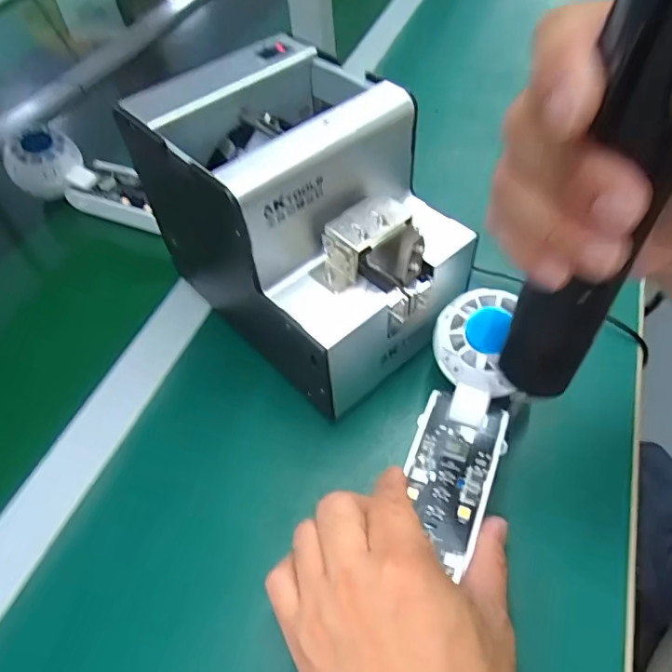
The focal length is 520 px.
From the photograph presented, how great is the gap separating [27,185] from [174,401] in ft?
0.955

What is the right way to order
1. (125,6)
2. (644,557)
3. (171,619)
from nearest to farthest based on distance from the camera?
(171,619), (644,557), (125,6)

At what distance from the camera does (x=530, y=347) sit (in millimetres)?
228

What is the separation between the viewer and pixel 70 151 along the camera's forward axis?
0.479m

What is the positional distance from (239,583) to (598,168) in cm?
26.5

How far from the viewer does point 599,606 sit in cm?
26.7

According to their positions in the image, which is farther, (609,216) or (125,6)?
(125,6)

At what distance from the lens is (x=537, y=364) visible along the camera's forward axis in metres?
0.229

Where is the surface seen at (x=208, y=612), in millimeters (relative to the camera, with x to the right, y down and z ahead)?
(-68, 148, 279)

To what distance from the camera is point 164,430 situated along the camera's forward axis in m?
0.325

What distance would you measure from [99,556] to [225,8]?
1.149m

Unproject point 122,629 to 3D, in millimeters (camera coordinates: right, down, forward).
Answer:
(-110, 152, 270)

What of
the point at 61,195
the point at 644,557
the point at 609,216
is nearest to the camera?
the point at 609,216

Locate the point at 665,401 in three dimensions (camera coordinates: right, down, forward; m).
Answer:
(0.319, 0.064, 0.505)

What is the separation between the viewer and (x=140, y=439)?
0.322m

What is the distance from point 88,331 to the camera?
0.684 m

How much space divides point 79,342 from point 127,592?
1.595ft

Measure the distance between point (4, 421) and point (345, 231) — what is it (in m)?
0.609

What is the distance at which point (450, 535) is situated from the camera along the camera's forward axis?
25.9 cm

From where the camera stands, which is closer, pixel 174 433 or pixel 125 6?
pixel 174 433

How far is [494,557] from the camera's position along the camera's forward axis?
0.244 m

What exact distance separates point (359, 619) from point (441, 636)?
1.23 inches

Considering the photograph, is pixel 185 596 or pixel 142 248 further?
pixel 142 248
